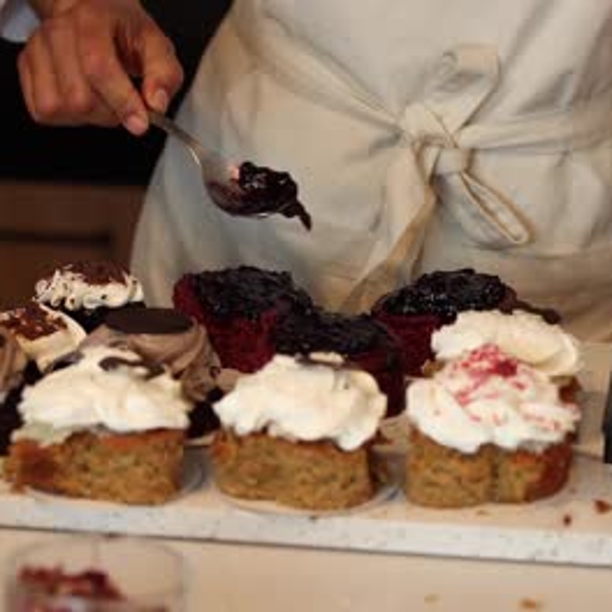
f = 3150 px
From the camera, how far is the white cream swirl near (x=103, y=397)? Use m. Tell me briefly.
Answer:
Estimated at 1.40 m.
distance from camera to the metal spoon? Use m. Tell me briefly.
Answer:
Close to 1.66 m.
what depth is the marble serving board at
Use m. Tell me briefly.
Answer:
Approximately 1.41 m.
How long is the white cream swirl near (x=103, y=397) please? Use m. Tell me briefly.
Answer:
Estimated 0.07 m.
